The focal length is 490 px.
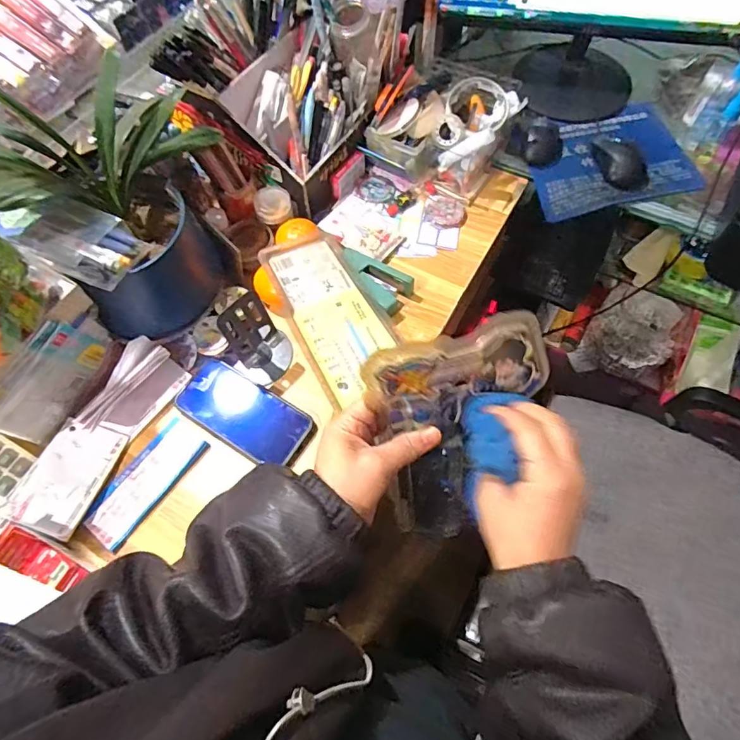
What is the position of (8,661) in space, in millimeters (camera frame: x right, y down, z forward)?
(-185, 149, 247)

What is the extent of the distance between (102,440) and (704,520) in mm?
912

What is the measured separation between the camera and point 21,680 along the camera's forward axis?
0.234m

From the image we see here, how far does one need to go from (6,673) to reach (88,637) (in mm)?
51

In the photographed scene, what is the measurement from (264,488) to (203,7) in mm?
581

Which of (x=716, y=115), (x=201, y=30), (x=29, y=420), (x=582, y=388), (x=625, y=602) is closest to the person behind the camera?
(x=625, y=602)

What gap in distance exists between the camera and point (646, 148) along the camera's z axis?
745mm

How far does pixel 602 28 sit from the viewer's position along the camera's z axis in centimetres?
73.6

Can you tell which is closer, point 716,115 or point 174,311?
point 174,311

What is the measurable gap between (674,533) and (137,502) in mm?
818

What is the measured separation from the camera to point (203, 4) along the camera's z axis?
57.2 centimetres

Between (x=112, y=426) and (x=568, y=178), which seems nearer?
(x=112, y=426)

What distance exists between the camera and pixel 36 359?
19.33 inches

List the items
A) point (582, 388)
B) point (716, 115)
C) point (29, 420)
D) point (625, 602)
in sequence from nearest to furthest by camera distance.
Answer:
1. point (625, 602)
2. point (29, 420)
3. point (716, 115)
4. point (582, 388)

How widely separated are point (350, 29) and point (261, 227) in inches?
10.57

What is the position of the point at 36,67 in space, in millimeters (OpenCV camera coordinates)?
(-364, -330, 519)

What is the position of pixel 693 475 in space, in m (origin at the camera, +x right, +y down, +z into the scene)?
(0.545, 0.178, 0.836)

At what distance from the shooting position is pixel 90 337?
1.796 feet

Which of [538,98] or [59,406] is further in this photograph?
[538,98]

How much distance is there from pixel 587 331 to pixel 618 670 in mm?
842

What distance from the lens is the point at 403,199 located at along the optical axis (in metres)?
0.709

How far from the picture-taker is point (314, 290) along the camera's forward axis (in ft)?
1.968

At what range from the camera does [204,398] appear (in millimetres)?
581
